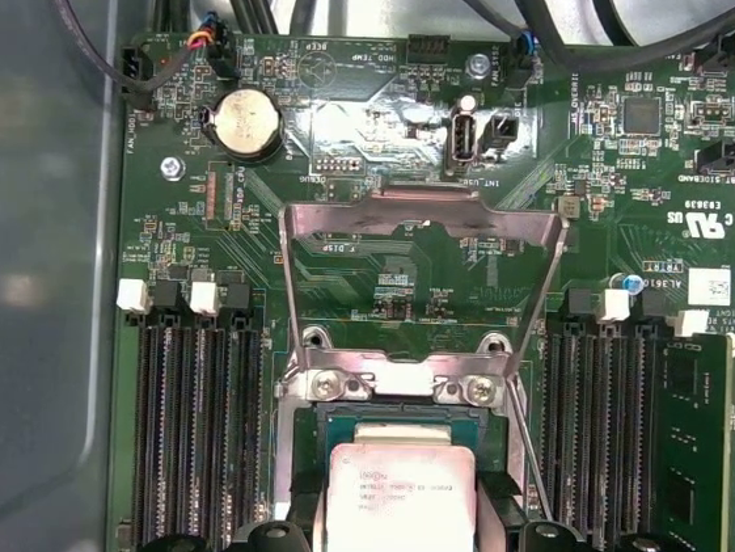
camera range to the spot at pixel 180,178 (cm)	16.4
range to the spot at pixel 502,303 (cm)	16.1
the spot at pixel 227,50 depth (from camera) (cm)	15.5
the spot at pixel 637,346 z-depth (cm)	15.4
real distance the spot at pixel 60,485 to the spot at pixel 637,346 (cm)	17.0
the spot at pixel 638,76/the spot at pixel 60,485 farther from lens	spot at pixel 638,76
